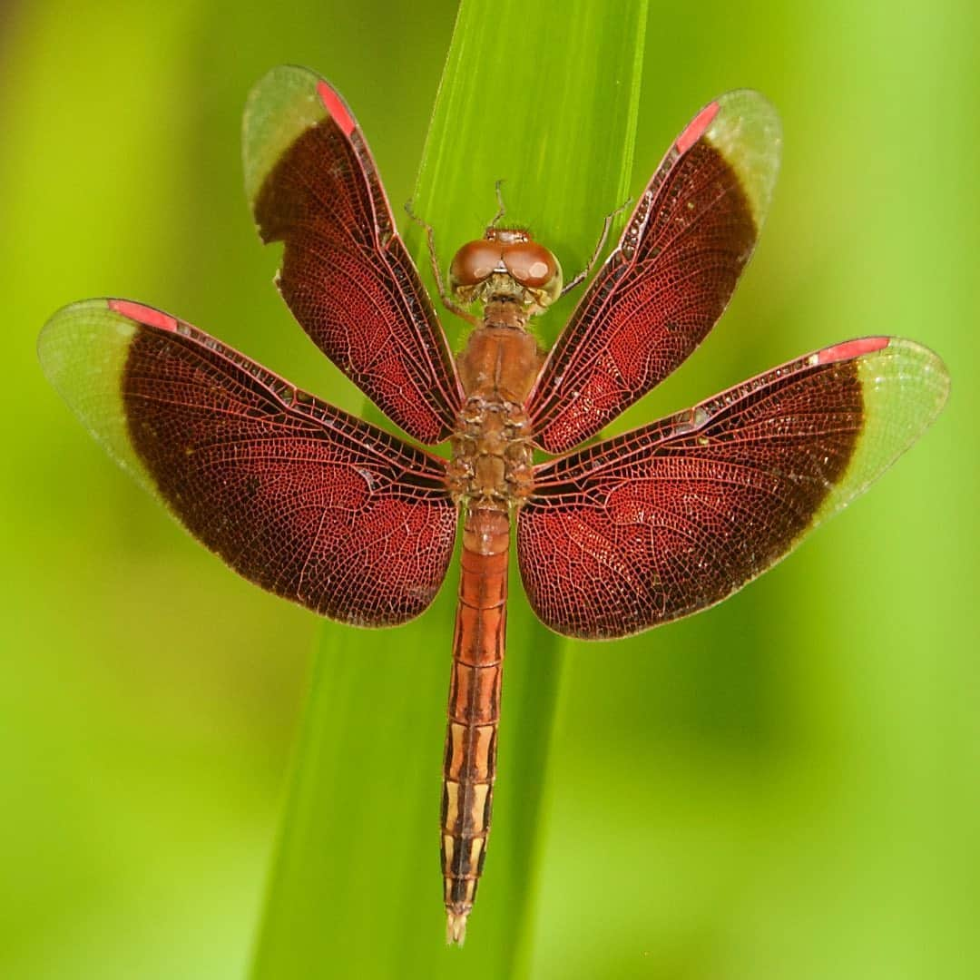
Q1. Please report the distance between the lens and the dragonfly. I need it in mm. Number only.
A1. 68

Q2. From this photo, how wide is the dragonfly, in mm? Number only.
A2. 43

